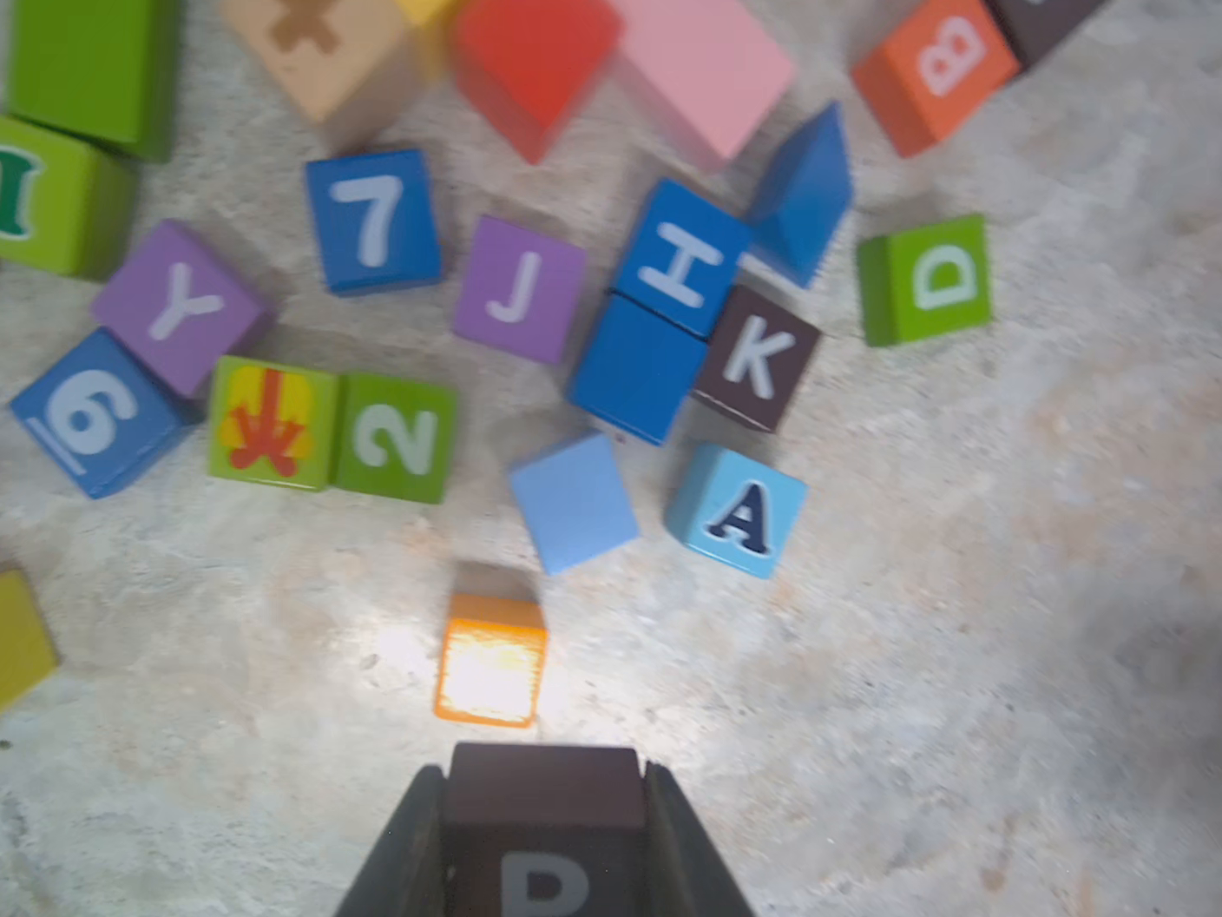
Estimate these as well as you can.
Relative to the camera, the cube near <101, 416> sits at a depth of 141 mm.
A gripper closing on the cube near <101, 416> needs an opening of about 30 mm.
